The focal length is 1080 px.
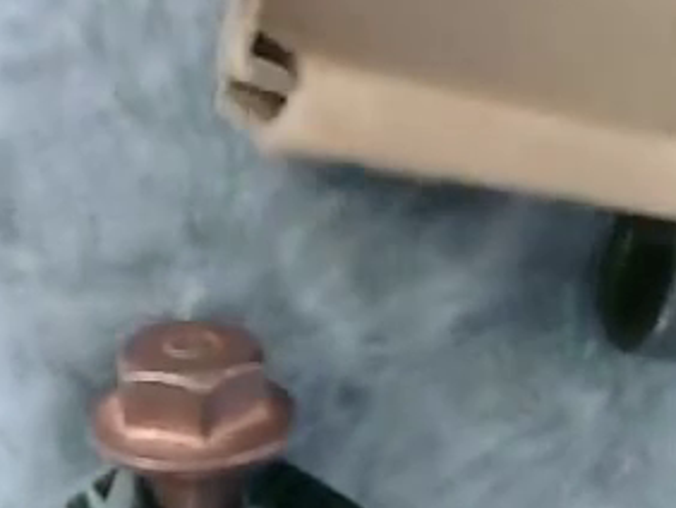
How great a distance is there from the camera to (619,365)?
12.4 cm

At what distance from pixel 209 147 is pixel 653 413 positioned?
59 mm

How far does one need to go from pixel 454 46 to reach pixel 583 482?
52 millimetres

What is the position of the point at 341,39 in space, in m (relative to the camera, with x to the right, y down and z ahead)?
(0.000, -0.022, 0.114)

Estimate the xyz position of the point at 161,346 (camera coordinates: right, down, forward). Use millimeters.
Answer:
(-18, 9, 111)

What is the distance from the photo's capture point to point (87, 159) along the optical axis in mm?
115

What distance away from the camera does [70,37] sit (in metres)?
0.112

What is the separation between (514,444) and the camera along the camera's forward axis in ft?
0.408

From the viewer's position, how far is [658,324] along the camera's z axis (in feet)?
0.375

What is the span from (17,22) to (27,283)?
27 millimetres

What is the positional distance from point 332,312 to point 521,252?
2.2 cm

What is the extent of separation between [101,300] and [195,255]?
0.011 metres

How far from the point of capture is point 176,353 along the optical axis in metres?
0.110

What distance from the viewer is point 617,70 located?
0.386 ft

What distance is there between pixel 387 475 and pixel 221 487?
0.021 metres

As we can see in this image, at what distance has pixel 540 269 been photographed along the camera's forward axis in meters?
0.122

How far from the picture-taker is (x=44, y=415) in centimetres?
11.8

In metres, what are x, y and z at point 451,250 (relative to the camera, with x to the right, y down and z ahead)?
(0.012, 0.000, 0.120)
